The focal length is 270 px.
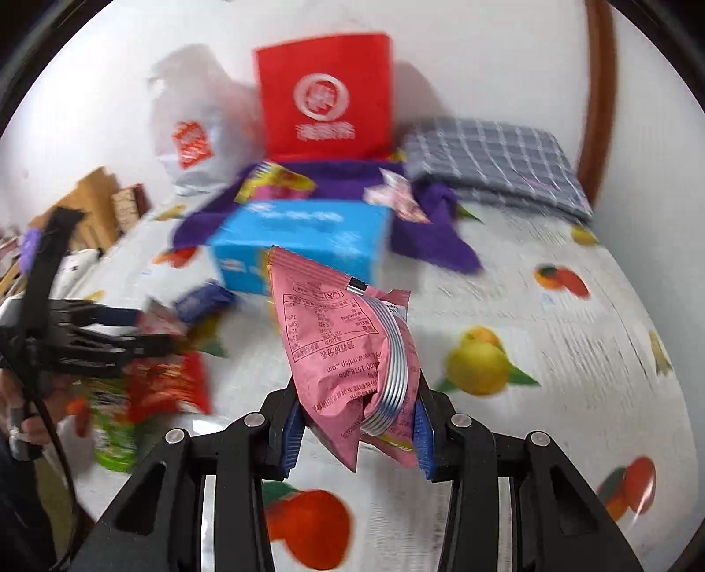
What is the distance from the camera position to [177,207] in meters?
0.432

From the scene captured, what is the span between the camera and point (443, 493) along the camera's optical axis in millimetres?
123

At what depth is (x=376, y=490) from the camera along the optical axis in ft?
0.422

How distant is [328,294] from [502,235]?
11.87 inches

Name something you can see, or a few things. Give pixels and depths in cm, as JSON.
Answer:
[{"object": "crumpled pink snack bag", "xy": [348, 348], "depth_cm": 8.7}]

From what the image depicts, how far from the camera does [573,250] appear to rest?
292 mm

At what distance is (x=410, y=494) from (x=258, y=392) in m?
0.122

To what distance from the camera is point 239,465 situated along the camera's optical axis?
0.183 ft

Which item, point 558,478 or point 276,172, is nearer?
point 558,478

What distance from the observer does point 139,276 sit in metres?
0.284

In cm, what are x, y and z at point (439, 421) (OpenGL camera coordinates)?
(2.6, -3.8, -7.7)

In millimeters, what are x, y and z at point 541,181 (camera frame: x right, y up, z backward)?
(320, 206, -360)

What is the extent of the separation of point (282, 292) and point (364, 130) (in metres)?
0.408

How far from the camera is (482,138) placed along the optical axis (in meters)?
0.419

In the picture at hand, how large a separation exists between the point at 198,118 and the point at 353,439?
0.543 meters

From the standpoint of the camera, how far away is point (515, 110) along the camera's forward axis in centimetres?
39.9

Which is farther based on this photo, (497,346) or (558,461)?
(497,346)

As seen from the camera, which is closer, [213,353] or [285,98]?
[213,353]
